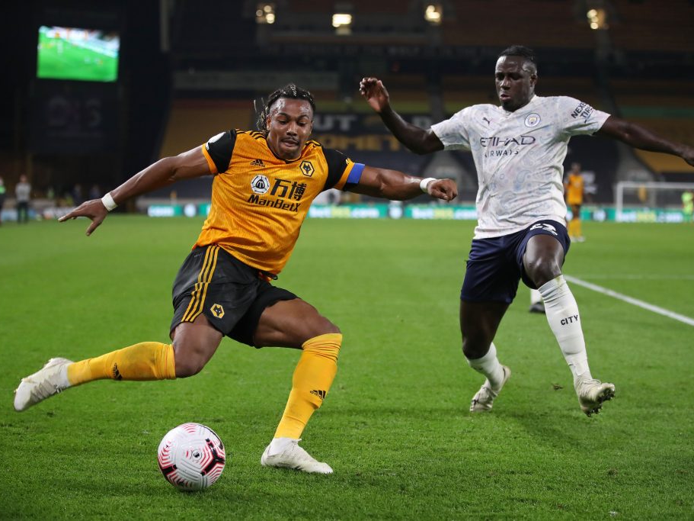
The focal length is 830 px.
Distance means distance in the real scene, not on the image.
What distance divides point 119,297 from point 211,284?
740 centimetres

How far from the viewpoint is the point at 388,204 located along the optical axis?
42.9 metres

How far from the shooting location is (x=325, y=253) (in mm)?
18931

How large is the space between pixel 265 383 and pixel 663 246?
1807 cm

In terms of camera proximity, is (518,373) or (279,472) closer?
(279,472)

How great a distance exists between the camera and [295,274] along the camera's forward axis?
14374 millimetres

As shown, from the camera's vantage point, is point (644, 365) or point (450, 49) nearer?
point (644, 365)

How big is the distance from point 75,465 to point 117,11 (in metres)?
40.2

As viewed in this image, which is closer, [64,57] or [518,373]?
[518,373]

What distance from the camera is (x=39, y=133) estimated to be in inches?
1555

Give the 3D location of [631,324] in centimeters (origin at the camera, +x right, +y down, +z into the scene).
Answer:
(326, 73, 943)

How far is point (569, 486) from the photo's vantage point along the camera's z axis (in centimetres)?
399

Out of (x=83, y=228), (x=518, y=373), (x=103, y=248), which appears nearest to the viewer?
(x=518, y=373)

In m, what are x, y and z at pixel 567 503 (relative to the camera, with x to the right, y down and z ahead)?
(1.00, 1.10, 3.74)

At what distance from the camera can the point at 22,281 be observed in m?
13.0

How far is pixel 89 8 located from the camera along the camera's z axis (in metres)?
40.4

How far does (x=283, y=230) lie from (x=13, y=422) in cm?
209

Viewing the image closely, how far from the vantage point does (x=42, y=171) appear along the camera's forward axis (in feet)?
148

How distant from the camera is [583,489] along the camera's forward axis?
12.9 ft

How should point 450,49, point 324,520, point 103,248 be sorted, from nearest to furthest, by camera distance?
point 324,520 → point 103,248 → point 450,49

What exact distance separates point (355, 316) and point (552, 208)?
4.89 meters

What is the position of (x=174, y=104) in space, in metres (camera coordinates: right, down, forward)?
(-10.00, -9.03, 48.24)

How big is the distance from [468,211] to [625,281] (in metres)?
26.8
